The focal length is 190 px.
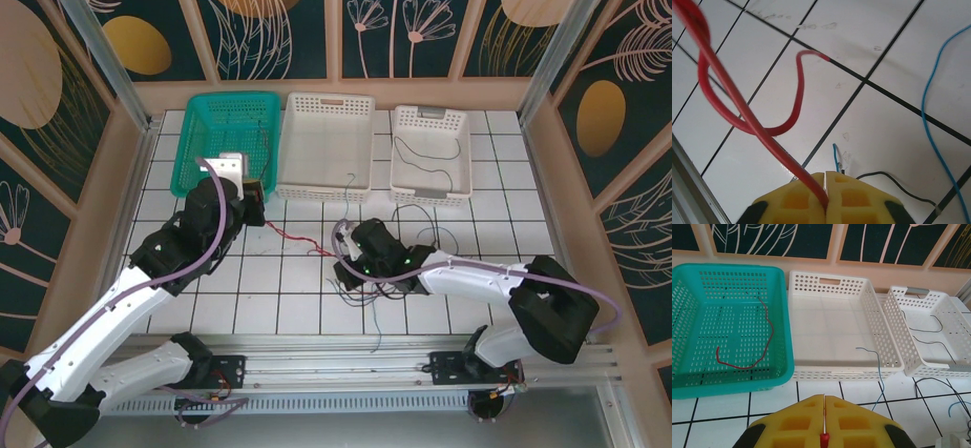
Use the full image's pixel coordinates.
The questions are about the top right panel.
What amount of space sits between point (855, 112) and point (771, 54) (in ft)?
0.398

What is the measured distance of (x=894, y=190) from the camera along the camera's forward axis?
140 mm

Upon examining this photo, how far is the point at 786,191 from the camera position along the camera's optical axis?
0.234 feet

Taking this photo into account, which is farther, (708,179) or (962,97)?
(708,179)

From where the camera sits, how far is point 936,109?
0.455 feet

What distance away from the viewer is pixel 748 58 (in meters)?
0.226

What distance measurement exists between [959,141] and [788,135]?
14.2 cm

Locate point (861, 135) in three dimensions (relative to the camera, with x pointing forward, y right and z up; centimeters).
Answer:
(15.7, 3.4, -1.8)

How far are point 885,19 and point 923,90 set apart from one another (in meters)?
0.075

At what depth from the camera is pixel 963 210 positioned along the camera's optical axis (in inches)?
4.82

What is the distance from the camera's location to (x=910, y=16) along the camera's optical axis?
15.8cm

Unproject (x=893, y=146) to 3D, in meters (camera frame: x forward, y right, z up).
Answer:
(0.146, 0.057, -0.026)

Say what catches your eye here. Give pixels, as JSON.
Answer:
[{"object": "black cable", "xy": [884, 173]}, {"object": "blue cable", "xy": [925, 117]}]

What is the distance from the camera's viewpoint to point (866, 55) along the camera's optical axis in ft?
0.550

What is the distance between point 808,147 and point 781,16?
0.157m

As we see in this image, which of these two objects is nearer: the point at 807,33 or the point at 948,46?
the point at 948,46

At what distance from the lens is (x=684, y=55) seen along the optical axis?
28.2cm
